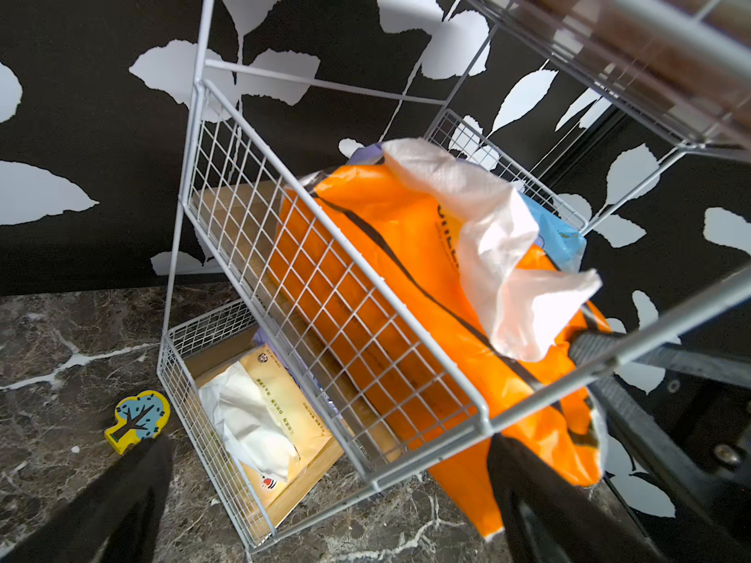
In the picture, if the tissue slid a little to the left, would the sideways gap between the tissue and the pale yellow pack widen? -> no
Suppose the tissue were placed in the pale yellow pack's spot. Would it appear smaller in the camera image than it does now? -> yes
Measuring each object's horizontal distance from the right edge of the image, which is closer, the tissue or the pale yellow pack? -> the tissue
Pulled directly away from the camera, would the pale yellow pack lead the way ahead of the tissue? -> yes
